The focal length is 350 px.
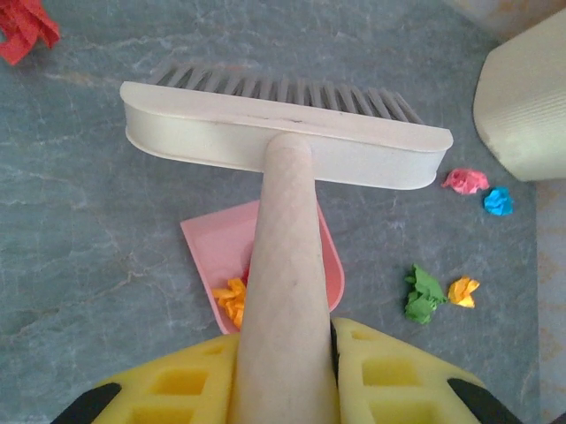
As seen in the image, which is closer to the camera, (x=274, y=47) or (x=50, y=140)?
(x=50, y=140)

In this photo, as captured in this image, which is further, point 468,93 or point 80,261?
point 468,93

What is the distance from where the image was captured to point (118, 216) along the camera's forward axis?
0.922 feet

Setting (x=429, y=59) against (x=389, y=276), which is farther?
(x=429, y=59)

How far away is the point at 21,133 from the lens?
0.25 metres

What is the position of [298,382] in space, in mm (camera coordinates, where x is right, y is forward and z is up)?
(4, 69, -34)

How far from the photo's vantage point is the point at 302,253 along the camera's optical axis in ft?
0.32

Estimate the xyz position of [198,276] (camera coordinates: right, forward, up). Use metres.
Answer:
(-0.071, 0.309, -0.056)

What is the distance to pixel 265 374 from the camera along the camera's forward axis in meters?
0.07

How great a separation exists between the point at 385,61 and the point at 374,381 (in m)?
0.47

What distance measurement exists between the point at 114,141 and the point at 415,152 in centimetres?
23.8

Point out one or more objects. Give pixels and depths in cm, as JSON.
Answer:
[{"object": "brush handle", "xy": [281, 292], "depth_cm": 8.4}]

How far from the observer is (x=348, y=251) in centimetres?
39.6

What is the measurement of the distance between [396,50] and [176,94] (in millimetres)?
415

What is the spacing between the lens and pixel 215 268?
1.040ft

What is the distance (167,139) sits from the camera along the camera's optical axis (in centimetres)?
15.2

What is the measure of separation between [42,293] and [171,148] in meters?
0.18

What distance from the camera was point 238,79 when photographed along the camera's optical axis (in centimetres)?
18.1
